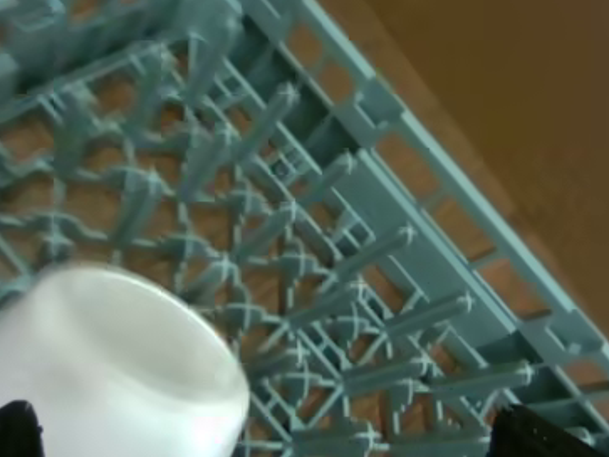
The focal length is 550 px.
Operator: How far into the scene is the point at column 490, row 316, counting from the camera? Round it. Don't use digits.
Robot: Thirty-seven centimetres.
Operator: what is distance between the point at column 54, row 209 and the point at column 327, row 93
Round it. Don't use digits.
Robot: Nineteen centimetres.
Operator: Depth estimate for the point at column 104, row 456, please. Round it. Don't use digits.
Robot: Seventeen centimetres.
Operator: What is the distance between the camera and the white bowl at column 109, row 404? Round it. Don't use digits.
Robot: Seventeen centimetres.
